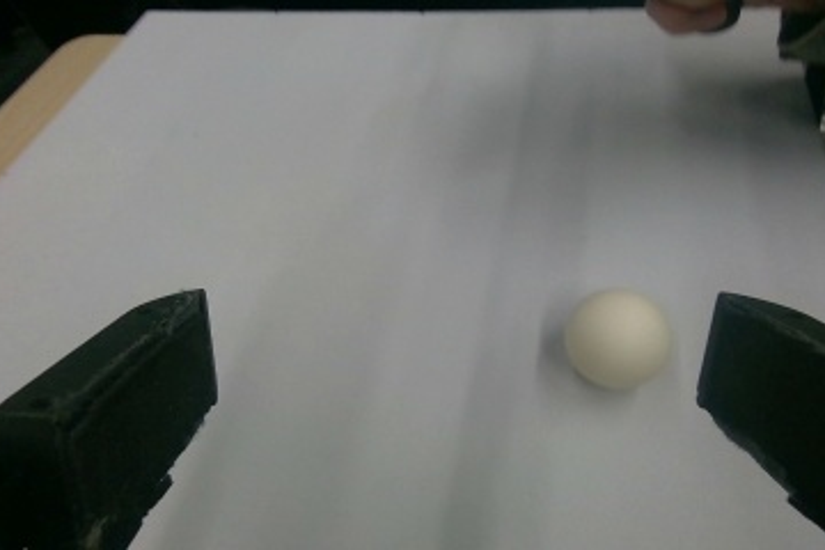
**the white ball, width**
39 millimetres

